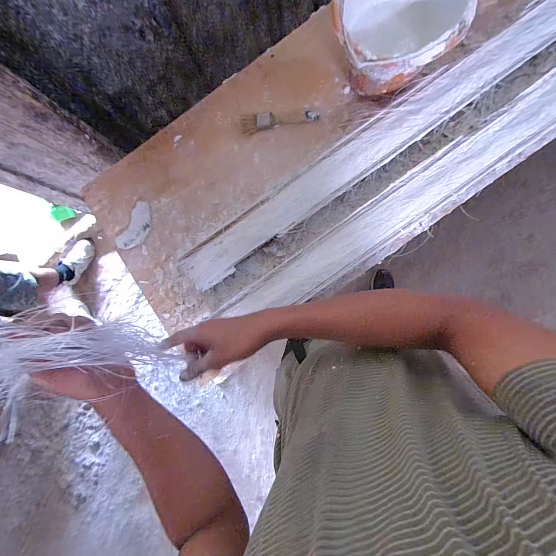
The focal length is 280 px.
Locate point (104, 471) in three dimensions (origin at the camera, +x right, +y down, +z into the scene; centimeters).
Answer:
(-96.9, 107.9, 156.9)

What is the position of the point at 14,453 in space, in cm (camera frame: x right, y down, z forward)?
(-138.2, 91.9, 147.3)

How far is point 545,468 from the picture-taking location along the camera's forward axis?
16.9 cm

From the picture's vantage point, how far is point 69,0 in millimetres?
794

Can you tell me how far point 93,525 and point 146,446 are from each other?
5.929 ft

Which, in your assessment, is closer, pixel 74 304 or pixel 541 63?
pixel 541 63

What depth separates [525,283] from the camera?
1407 millimetres

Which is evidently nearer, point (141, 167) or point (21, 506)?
point (141, 167)

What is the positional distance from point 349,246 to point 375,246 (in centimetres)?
6.2

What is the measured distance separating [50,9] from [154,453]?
1.17 meters

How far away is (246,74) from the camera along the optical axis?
2.354 feet

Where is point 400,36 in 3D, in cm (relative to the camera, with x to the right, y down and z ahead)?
(24.9, -49.0, 57.1)

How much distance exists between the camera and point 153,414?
0.36 metres

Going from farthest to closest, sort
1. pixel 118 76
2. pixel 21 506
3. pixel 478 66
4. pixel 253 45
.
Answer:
pixel 21 506
pixel 253 45
pixel 118 76
pixel 478 66

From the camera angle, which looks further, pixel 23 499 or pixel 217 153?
pixel 23 499

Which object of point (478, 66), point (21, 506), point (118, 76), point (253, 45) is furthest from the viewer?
point (21, 506)

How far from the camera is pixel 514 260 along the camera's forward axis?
141.9 centimetres

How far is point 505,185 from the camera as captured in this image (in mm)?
1399

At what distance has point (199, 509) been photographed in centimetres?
37.2

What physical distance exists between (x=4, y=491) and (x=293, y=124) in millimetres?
2279

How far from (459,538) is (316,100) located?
0.80 meters

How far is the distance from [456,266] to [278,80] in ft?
4.20

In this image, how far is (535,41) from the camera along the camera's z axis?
608 millimetres
